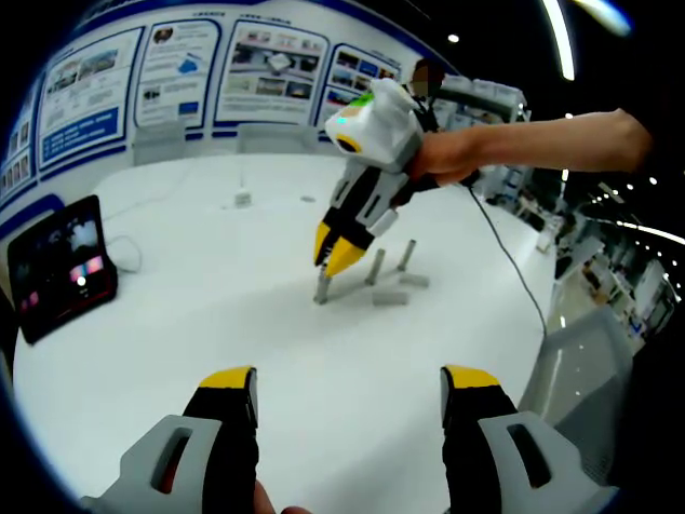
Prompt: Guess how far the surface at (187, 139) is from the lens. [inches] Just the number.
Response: 56.4

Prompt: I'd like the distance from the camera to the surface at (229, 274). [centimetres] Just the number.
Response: 28.3

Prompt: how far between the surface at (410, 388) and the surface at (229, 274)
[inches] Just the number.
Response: 10.3

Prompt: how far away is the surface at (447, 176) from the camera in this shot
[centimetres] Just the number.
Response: 22.9

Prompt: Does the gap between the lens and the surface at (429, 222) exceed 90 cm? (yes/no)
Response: no

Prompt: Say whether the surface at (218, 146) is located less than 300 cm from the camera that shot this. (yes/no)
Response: yes

